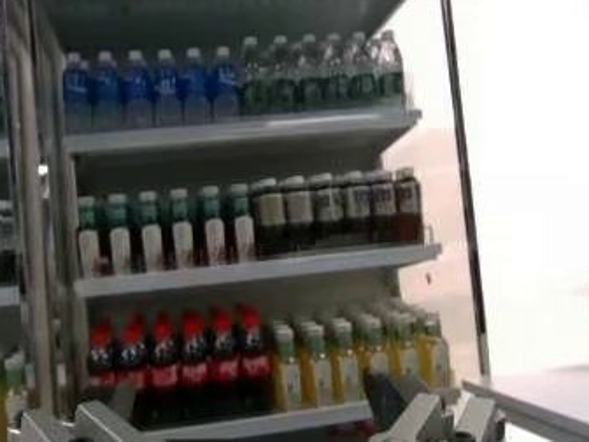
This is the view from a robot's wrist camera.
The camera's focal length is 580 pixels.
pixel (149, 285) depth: 129 centimetres
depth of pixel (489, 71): 213 centimetres
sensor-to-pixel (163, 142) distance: 137 centimetres
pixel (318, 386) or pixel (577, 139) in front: pixel (318, 386)
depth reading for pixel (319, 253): 141 centimetres
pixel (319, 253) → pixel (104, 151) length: 56 centimetres
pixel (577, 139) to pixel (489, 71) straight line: 40 centimetres
